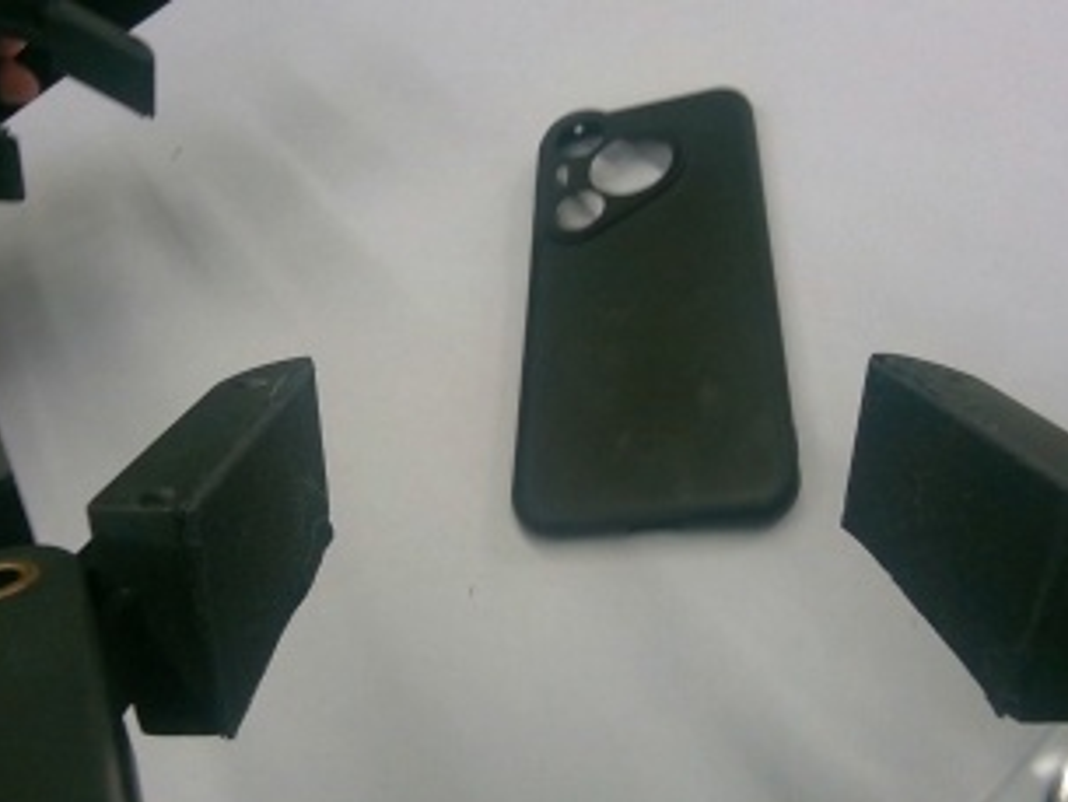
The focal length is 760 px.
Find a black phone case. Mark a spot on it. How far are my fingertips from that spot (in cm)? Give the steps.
Where the fingertips would meet: pixel (594, 464), depth ≈ 11.2 cm
Black phone case: pixel (656, 446), depth ≈ 20.8 cm
Forward = object depth - fingertip depth = 20.8 - 11.2 = 9.6 cm
Right of the fingertips ≈ 2.4 cm
Down from the fingertips ≈ 0.1 cm
Distance = √(forward² + right² + down²) = √(9.6² + 2.4² + 0.1²) = 9.9 cm
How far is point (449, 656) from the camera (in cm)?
20.5
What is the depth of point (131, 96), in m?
0.268
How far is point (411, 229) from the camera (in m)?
0.298
